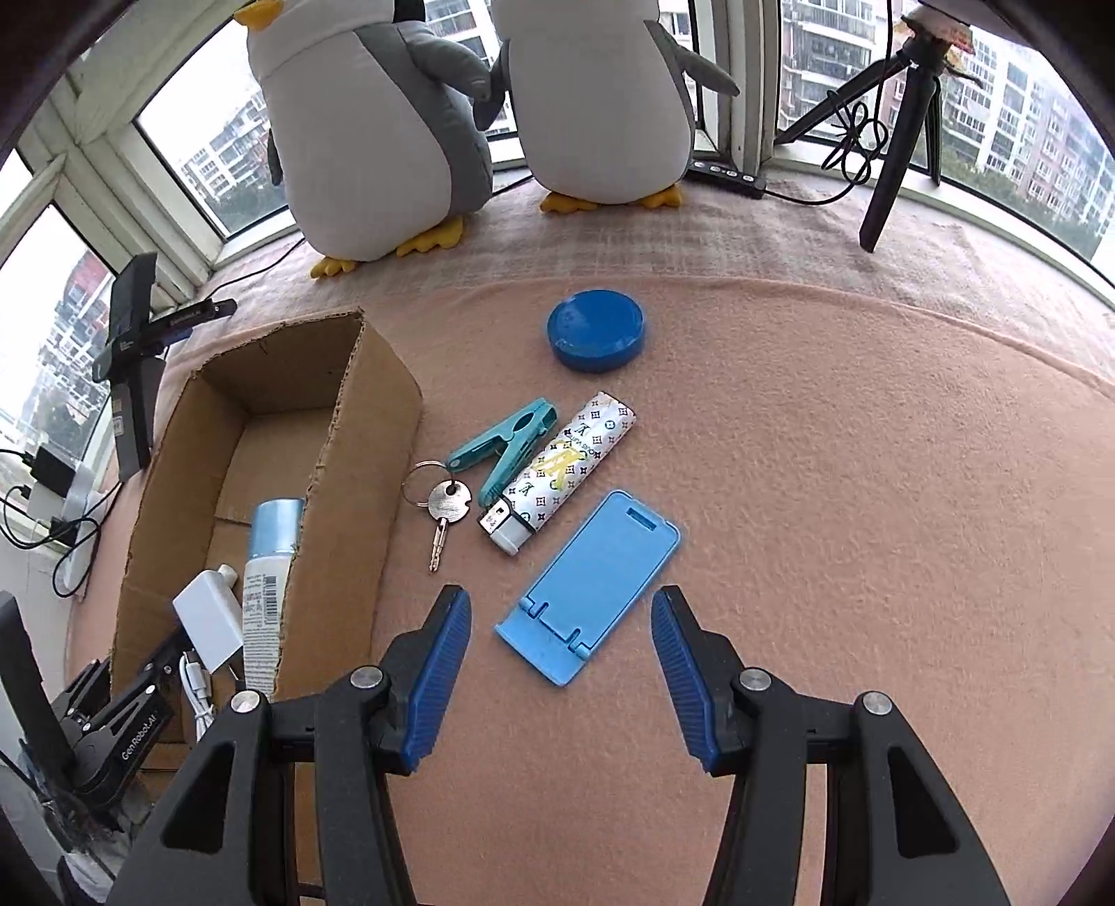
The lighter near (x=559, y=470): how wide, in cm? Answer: 2.1 cm
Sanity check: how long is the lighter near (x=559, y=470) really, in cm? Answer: 8.1 cm
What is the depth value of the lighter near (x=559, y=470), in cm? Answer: 18.0 cm
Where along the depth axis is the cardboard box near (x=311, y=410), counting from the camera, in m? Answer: 0.243 m
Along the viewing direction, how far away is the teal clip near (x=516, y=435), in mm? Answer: 191 mm
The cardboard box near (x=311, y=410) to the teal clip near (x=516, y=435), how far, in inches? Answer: 5.9 in
